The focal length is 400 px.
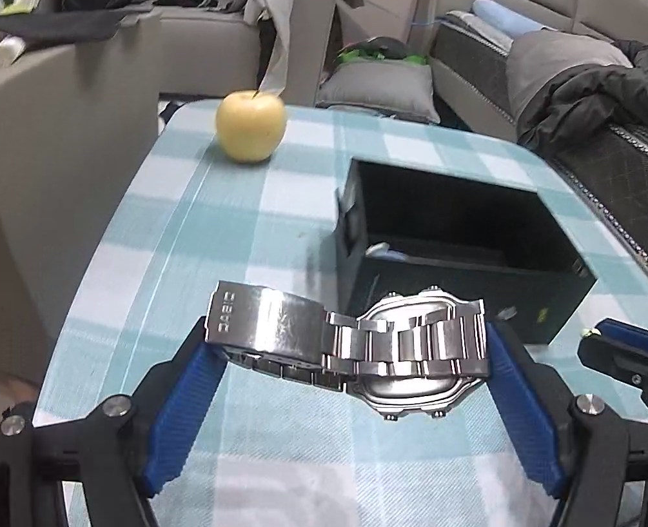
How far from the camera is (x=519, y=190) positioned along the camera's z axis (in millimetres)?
310

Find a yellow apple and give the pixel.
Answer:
[250, 125]

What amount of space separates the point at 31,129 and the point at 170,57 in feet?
3.792

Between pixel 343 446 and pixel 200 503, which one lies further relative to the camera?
pixel 343 446

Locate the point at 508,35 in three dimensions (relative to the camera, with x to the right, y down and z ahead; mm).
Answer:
(748, -920, 1300)

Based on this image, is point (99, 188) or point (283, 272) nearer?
point (283, 272)

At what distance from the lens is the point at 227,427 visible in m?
0.198

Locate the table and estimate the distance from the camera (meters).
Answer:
[287, 482], 0.181 meters

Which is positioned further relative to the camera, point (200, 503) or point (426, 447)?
point (426, 447)

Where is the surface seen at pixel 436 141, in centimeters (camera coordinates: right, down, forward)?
(16.5, -17.7, 54.5)

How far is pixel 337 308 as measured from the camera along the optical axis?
0.277m

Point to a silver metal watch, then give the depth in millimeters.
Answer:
[352,343], 112 millimeters

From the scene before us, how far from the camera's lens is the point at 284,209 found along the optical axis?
35.6 centimetres

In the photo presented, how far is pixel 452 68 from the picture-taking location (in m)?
1.478

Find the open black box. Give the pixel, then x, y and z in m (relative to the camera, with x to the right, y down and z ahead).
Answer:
(455, 237), at (0.119, -0.023, 0.346)

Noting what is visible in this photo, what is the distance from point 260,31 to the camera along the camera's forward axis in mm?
1158

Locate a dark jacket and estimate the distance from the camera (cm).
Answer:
[642, 108], 57.3 cm

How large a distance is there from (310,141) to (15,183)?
33.9cm

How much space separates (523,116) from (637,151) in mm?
312

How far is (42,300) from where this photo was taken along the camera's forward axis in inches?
11.80

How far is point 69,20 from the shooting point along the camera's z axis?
0.969 feet

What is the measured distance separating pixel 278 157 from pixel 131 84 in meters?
0.201
